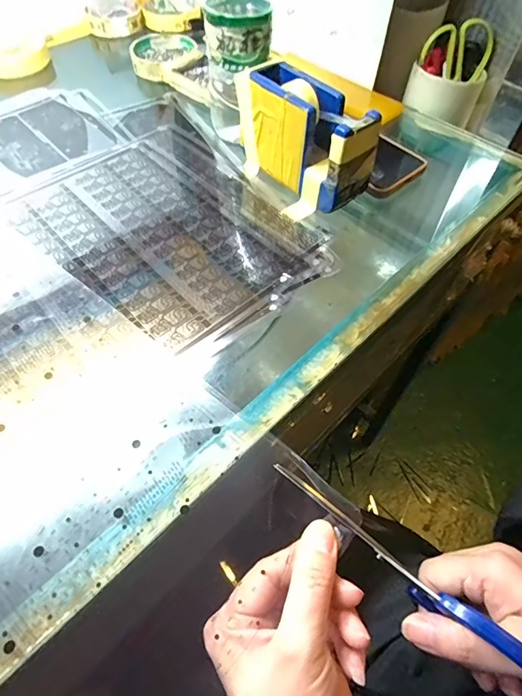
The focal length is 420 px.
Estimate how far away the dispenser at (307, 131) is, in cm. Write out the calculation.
Edges: (293, 67), (294, 221)
True size: about 14.0 cm
Size in the image = sqrt((294 - 293)^2 + (221 - 67)^2) = 154 px
Distance from the camera = focal length * true size / size in the image = 420 * 14.0 / 154 = 38.2 cm
